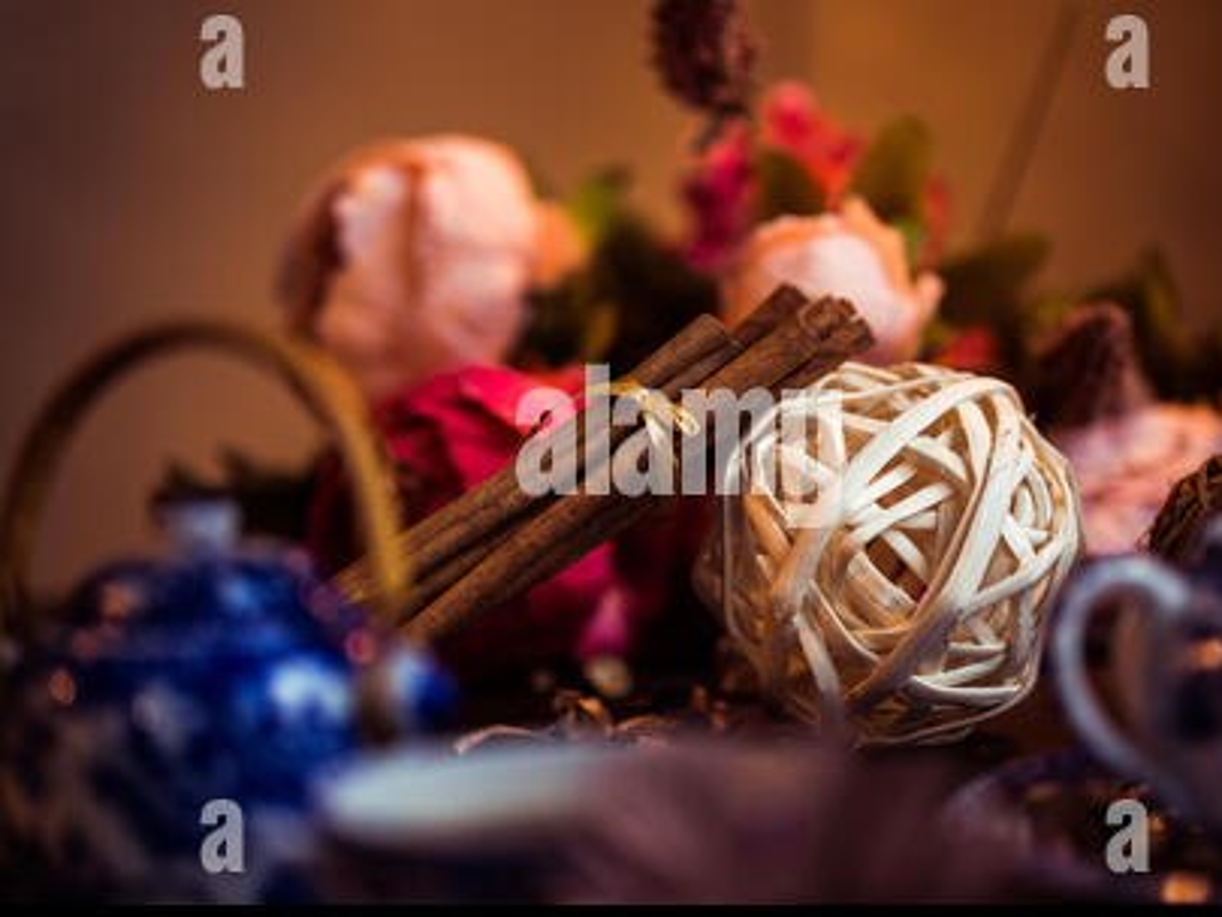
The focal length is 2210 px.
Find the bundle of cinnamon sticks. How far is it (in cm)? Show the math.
Location: (577, 523)
Endpoints: (360, 601), (837, 300)
Size in pixels = sqrt((837 - 360)^2 + (601 - 300)^2) = 564 px
True size: about 8.2 cm
Distance = focal length * true size / size in pixels = 2210 * 8.2 / 564 = 32.1 cm
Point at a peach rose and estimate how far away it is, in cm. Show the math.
Location: (420, 260)
Endpoints: (294, 324), (550, 206)
Size in pixels = sqrt((550 - 294)^2 + (324 - 206)^2) = 282 px
True size: about 5.5 cm
Distance = focal length * true size / size in pixels = 2210 * 5.5 / 282 = 43.1 cm
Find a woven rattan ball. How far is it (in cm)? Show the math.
Location: (891, 550)
Endpoints: (828, 725), (957, 372)
Size in pixels = sqrt((957 - 828)^2 + (725 - 372)^2) = 376 px
True size: about 5.2 cm
Distance = focal length * true size / size in pixels = 2210 * 5.2 / 376 = 30.6 cm
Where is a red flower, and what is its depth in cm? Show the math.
Location: (460, 460)
Endpoints: (390, 399), (614, 653)
Size in pixels = sqrt((614 - 390)^2 + (653 - 399)^2) = 339 px
True size: about 5.5 cm
Distance = focal length * true size / size in pixels = 2210 * 5.5 / 339 = 35.9 cm
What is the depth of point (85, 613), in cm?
24.2
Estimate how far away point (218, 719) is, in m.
0.236
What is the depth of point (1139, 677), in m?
0.251
